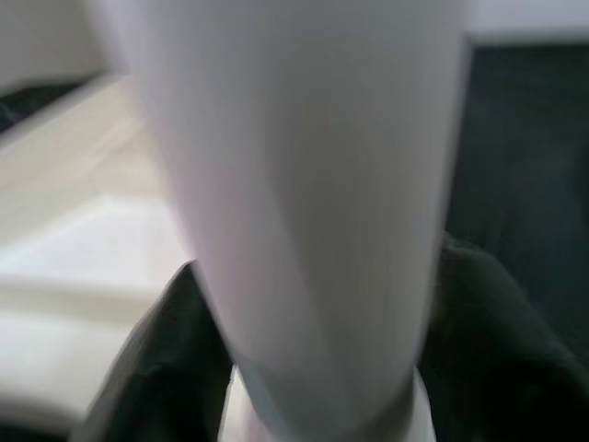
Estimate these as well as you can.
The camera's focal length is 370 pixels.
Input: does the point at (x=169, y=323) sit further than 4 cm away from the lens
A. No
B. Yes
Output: B.
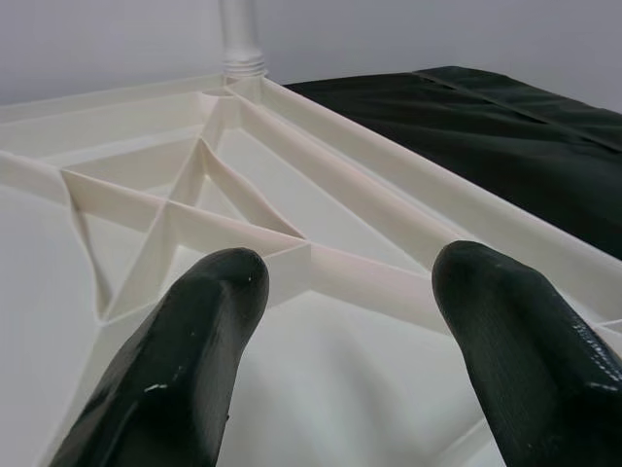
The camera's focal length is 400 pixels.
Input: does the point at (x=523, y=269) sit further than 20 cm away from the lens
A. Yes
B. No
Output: B.
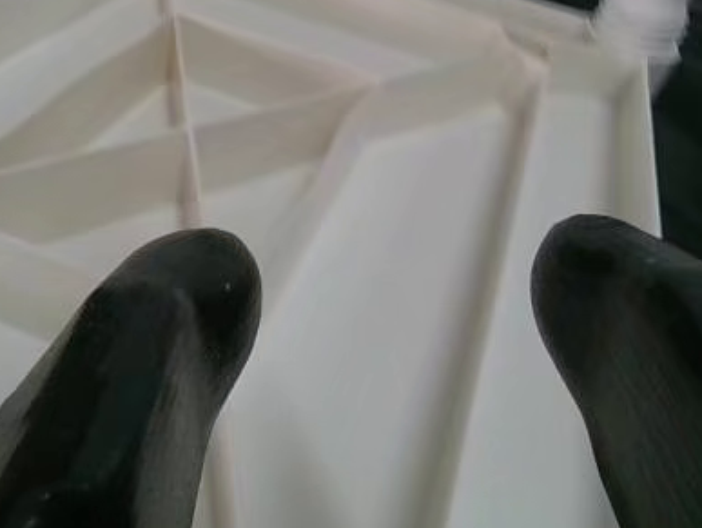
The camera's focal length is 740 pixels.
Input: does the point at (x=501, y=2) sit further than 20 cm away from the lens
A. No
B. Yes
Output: B.
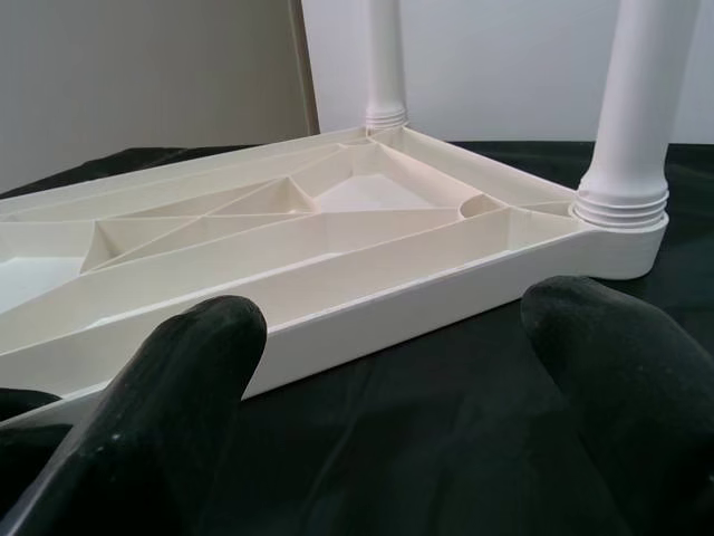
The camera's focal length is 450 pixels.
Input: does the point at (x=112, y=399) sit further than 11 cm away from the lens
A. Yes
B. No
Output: B.
